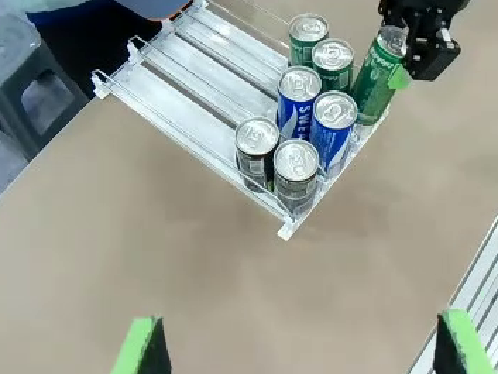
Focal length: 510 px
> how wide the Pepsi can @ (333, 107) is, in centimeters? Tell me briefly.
The estimated width of the Pepsi can @ (333, 107) is 4.7 cm.
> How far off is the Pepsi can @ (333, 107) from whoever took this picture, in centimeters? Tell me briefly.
The distance from the camera to the Pepsi can @ (333, 107) is 58.6 cm.
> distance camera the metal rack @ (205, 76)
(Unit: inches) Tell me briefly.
In camera coordinates, the metal rack @ (205, 76) has a depth of 29.9 in.
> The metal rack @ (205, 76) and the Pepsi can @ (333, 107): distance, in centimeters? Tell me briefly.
The straight-line distance between the metal rack @ (205, 76) and the Pepsi can @ (333, 107) is 26.3 cm.
